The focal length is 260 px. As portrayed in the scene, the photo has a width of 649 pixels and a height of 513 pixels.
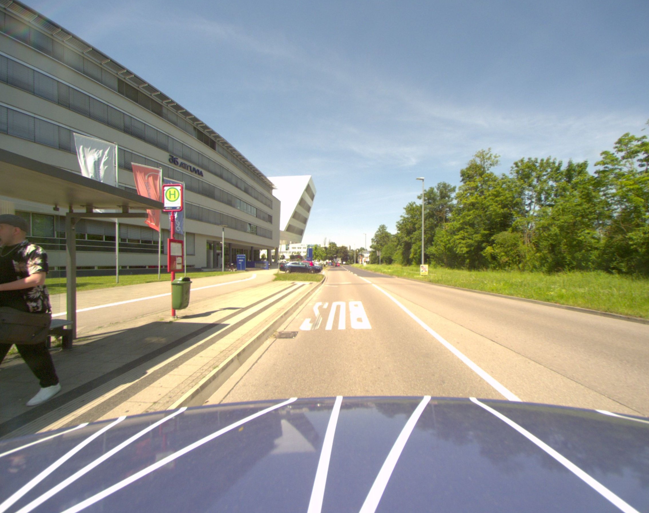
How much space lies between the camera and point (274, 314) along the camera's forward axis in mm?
7516

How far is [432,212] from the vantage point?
4988 centimetres

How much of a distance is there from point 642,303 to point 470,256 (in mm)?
30732

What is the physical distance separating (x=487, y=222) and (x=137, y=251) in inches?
1530

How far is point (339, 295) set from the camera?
1265cm

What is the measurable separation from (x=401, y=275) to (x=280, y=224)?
1647 inches

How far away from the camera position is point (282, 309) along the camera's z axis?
8.31 meters

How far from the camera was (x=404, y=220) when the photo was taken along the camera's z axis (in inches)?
2518

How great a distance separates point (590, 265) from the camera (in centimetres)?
1844

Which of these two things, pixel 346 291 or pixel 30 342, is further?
pixel 346 291

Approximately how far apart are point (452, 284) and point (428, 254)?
38.3 metres

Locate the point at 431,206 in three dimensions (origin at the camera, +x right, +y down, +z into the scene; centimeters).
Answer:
(2062, -952, 4909)

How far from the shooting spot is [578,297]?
8598 millimetres

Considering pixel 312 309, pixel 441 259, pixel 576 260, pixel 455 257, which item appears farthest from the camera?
pixel 441 259

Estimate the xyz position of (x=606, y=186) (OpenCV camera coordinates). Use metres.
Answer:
(22.15, -5.50, 19.24)

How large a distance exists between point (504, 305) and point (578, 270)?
16.2 metres

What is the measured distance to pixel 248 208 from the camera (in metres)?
45.3

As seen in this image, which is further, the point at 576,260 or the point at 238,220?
the point at 238,220

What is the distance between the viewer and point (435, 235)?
2027 inches

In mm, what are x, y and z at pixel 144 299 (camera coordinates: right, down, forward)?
(-6526, 1596, 9873)

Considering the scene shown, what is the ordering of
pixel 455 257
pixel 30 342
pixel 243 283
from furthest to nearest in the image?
1. pixel 455 257
2. pixel 243 283
3. pixel 30 342

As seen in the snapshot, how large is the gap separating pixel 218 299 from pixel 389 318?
21.6 ft

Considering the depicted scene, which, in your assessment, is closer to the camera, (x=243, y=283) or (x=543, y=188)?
(x=243, y=283)
